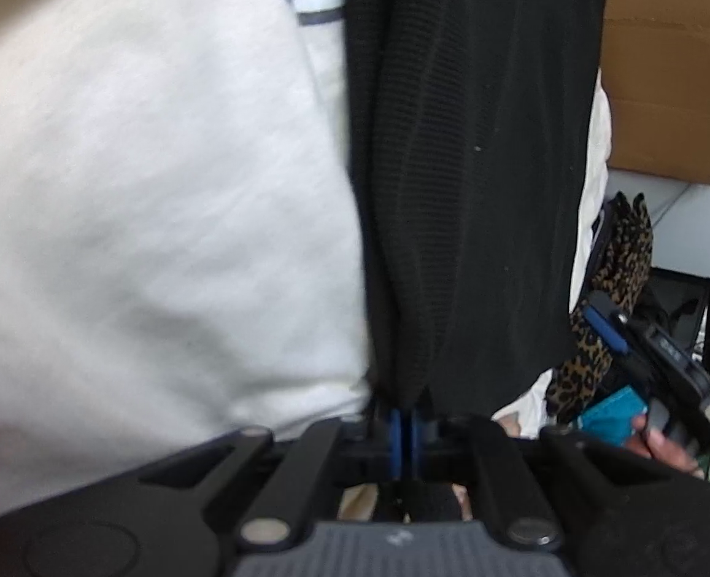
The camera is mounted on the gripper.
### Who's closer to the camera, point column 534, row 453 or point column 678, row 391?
point column 534, row 453

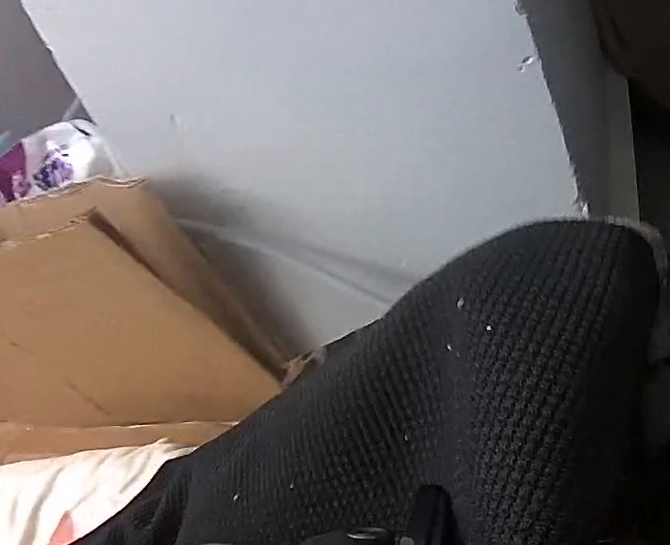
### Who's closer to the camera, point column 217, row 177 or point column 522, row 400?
point column 522, row 400

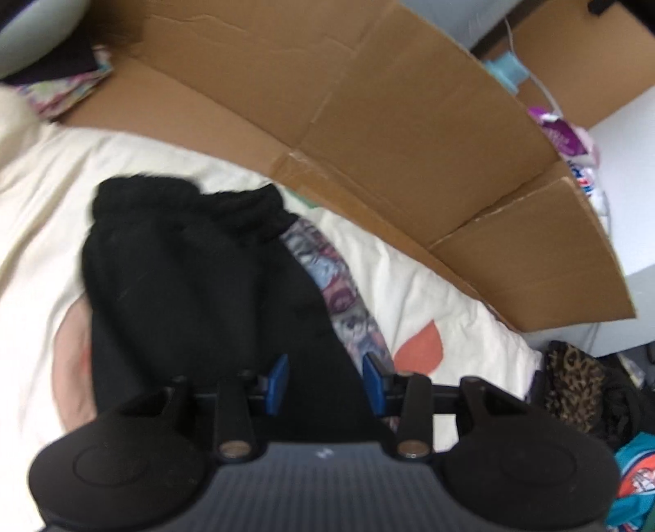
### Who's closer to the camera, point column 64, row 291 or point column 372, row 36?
point column 64, row 291

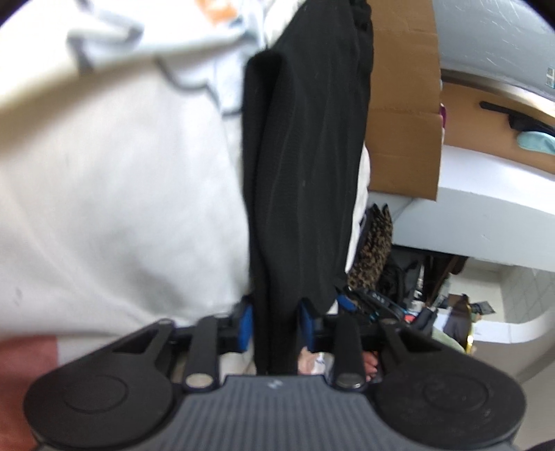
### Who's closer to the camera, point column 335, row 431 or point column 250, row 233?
point column 335, row 431

